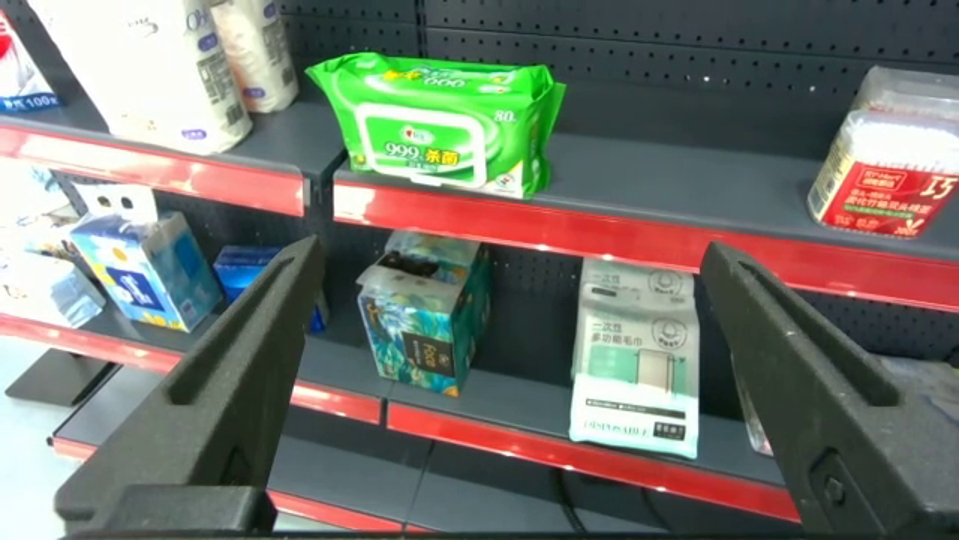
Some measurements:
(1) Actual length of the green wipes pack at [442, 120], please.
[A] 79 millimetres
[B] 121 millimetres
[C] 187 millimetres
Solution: C
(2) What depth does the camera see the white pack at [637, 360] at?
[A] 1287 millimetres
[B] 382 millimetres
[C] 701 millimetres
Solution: C
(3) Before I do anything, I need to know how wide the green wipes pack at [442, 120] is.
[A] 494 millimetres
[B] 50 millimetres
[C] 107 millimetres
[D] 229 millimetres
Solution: C
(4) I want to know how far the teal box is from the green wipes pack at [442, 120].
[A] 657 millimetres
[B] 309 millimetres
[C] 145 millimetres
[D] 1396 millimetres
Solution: B
